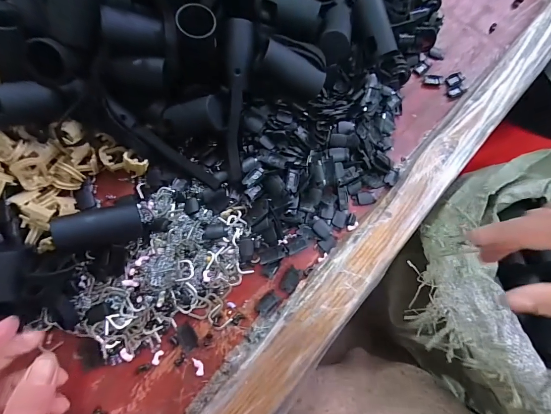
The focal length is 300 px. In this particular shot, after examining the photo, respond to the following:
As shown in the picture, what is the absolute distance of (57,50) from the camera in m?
0.219

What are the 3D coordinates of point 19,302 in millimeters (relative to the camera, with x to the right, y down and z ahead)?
(-200, 74, 232)

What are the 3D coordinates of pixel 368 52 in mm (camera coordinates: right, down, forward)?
(99, -163, 314)

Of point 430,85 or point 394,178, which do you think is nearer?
point 394,178

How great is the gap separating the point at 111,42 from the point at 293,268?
0.244m

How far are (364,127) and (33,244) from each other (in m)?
0.323

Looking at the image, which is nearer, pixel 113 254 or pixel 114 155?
pixel 113 254

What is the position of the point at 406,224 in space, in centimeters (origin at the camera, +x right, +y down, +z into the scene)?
(12.9, 1.7, 29.0)

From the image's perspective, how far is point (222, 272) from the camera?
0.272 m

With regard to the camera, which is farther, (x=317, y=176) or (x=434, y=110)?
(x=434, y=110)

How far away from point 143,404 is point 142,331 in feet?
0.188

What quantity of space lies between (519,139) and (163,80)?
2.314ft

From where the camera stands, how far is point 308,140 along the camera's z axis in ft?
0.952

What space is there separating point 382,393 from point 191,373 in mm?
183

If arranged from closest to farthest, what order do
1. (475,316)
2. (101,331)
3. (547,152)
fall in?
(101,331) < (475,316) < (547,152)

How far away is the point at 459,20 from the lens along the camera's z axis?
386 millimetres

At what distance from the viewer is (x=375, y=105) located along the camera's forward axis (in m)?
0.300

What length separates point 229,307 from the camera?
270mm

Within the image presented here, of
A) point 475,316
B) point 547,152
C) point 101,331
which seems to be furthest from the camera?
point 547,152

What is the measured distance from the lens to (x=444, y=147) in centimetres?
31.6

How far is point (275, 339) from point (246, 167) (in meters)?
0.156

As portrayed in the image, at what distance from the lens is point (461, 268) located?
0.297 metres

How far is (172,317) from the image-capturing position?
10.25 inches
